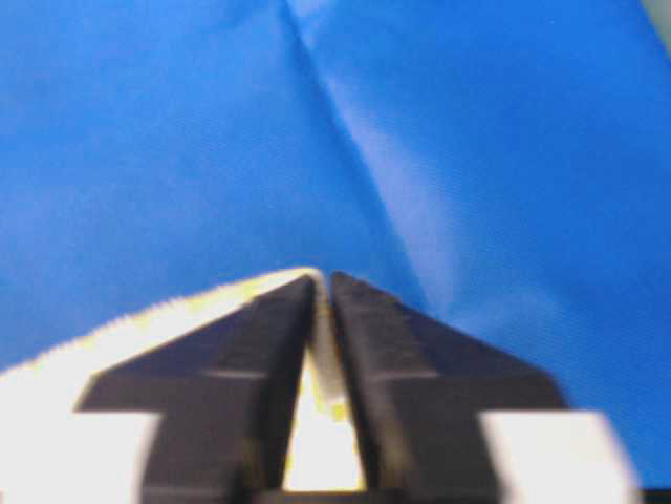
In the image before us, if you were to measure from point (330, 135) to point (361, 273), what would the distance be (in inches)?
2.18

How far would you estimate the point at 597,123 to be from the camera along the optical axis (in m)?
0.26

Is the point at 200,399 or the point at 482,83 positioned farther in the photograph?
the point at 482,83

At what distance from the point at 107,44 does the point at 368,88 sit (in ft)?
0.34

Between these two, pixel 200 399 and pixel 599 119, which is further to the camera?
pixel 599 119

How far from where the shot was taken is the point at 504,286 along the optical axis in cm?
24.6

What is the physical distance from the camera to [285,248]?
0.25 metres

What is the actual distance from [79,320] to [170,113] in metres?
0.09

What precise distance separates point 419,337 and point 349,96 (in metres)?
0.18

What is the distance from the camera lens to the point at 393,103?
10.35 inches

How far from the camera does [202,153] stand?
0.846ft

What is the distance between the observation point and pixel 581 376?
237 millimetres

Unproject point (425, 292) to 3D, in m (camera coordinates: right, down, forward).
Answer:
(0.034, 0.011, 0.245)

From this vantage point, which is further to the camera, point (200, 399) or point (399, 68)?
point (399, 68)

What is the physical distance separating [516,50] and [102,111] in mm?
163

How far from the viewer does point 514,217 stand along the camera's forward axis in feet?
0.83

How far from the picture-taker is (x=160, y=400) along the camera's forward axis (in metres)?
0.08

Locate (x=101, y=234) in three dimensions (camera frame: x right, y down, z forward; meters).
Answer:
(-0.084, -0.010, 0.250)

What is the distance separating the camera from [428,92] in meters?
0.26

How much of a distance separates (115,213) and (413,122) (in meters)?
0.12

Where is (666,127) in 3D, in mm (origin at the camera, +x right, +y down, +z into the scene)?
(128, -51, 260)
